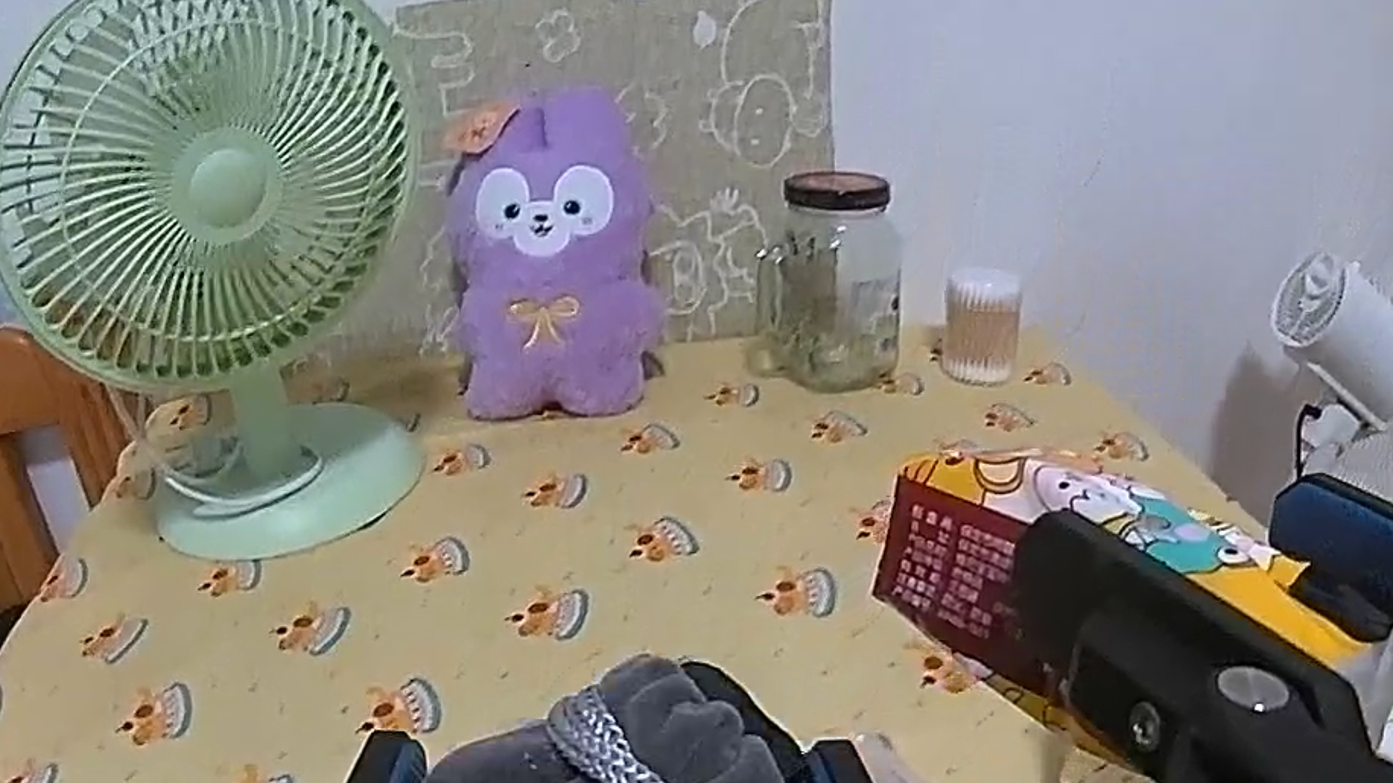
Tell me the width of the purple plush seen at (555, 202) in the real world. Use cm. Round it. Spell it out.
thirteen centimetres
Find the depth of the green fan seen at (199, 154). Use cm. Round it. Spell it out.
thirty-six centimetres
